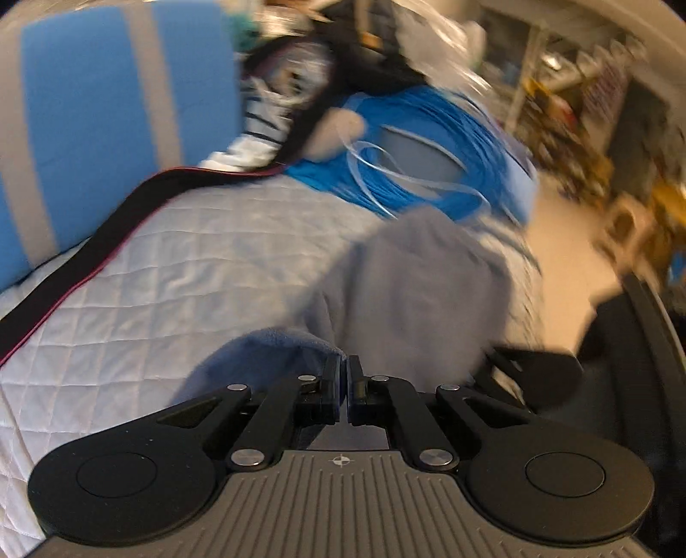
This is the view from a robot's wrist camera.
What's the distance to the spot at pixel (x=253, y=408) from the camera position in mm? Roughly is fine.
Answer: Measured from the camera, the spot at pixel (x=253, y=408) is 88 mm away.
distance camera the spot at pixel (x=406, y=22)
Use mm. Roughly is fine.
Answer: The spot at pixel (x=406, y=22) is at a depth of 706 mm.
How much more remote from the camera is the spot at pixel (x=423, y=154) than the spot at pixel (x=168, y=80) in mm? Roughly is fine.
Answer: The spot at pixel (x=423, y=154) is farther from the camera than the spot at pixel (x=168, y=80) by 203 mm.
